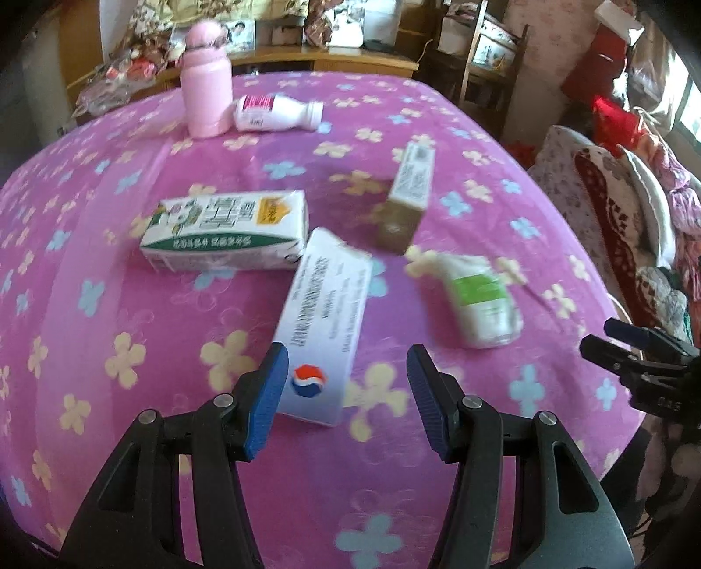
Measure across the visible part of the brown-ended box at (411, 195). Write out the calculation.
Real size ≈ 2.8 cm
Edges: (391, 187), (428, 202)
Size in the image = √((428 - 391)² + (202 - 187)²) = 40 px
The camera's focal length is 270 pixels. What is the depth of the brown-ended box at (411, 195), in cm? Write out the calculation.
Distance = focal length × real size / size in the image = 270 × 2.8 / 40 = 18.9 cm
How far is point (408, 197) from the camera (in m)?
0.176
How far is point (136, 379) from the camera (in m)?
0.131
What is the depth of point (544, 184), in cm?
76.4
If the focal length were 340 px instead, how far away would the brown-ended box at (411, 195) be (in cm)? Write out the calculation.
Distance = focal length × real size / size in the image = 340 × 2.8 / 40 = 23.8 cm
